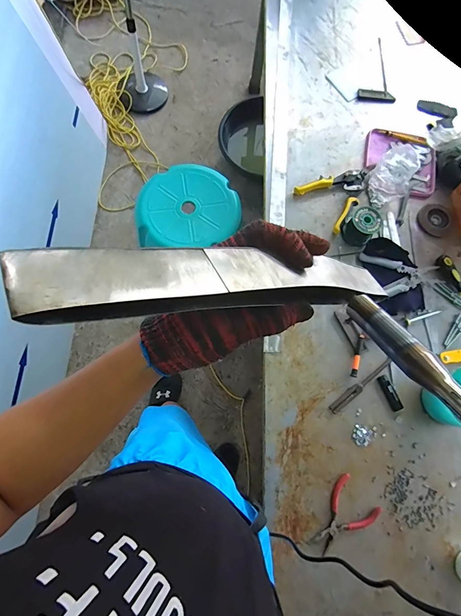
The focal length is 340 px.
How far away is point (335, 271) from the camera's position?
1.009 feet

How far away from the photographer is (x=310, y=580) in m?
0.649

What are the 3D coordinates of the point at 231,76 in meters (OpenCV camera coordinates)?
(0.003, -1.302, 1.909)

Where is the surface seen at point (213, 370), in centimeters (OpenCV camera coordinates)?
(-7.4, 27.3, 147.9)

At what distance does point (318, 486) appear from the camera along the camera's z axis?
2.276ft

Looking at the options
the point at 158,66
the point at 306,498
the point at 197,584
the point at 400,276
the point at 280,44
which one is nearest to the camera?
the point at 197,584

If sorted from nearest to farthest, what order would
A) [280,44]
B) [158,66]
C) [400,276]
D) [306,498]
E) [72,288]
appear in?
[72,288] < [306,498] < [400,276] < [280,44] < [158,66]

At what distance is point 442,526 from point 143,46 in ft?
8.187

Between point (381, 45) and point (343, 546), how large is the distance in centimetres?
134.1

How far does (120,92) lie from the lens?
1839 millimetres

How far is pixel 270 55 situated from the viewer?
39.45 inches

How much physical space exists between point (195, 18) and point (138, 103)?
687 millimetres

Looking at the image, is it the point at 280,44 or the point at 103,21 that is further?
the point at 103,21

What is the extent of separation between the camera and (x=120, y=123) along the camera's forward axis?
5.888 feet

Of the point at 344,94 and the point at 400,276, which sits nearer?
the point at 400,276

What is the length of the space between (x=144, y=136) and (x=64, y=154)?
0.555 metres

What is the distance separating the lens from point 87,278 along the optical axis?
165mm

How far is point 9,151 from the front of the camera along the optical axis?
1095mm

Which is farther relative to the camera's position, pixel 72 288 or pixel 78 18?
pixel 78 18

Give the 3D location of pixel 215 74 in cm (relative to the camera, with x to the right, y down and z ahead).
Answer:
(-8.3, -132.0, 191.4)

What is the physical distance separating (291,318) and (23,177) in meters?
1.238

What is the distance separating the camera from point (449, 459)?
2.384ft

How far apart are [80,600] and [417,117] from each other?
120.8 cm
